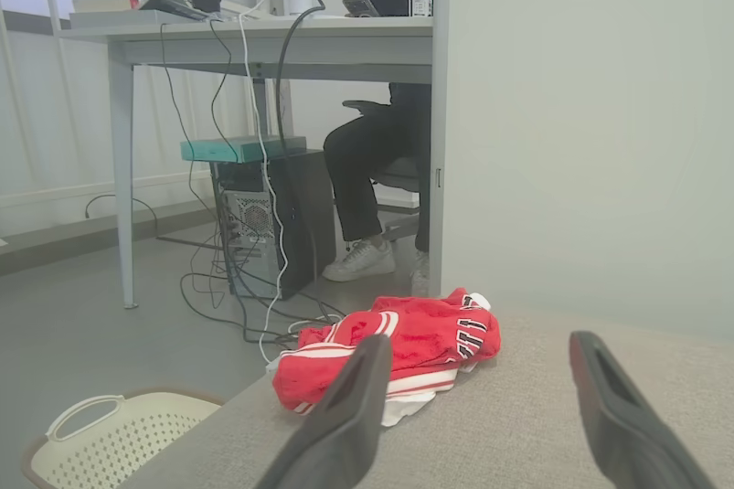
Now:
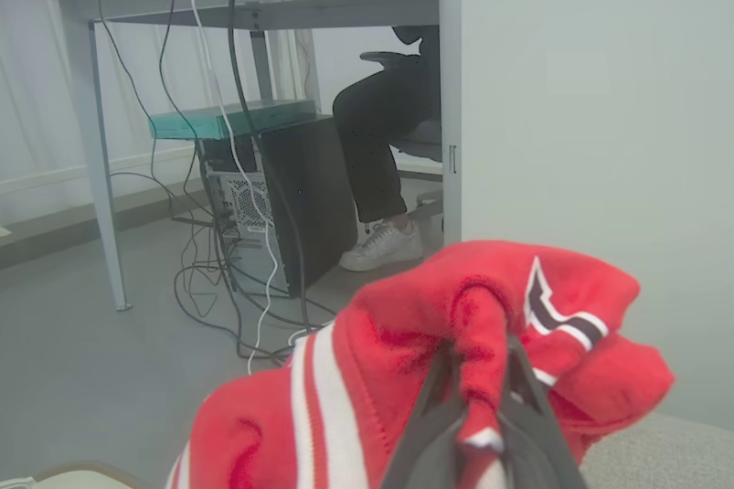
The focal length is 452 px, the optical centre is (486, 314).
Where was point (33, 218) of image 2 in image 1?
[25, 233]
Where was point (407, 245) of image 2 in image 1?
[381, 260]
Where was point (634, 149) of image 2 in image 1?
[558, 171]
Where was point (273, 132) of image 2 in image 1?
[278, 160]
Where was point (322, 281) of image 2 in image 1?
[308, 287]
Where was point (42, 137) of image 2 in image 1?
[41, 159]
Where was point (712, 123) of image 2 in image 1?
[602, 155]
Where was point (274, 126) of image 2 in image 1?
[278, 156]
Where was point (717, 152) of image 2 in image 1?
[606, 172]
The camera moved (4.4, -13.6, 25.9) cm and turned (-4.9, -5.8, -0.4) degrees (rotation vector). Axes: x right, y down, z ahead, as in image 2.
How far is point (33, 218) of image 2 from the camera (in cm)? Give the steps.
In image 1: (25, 233)
Lens distortion: too large to triangulate
Depth by eye ≈ 168.2 cm
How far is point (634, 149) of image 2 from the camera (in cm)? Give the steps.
In image 1: (558, 171)
Lens distortion: small
With the camera's turn undone = (558, 171) rotated by (4.9, 5.8, 0.4) degrees = (610, 124)
Parallax in y = 124 - 149 = -25 px
Pixels from centre = 124 - 314 = -190 px
Depth = (focal length × move down - pixels from centre × move ahead) / parallax = (452 × (-13.6) - (-190) × 25.9) / (-25) = (-6147.2 - (-4921)) / (-25) = -1226.2 / (-25) = 49.0 cm
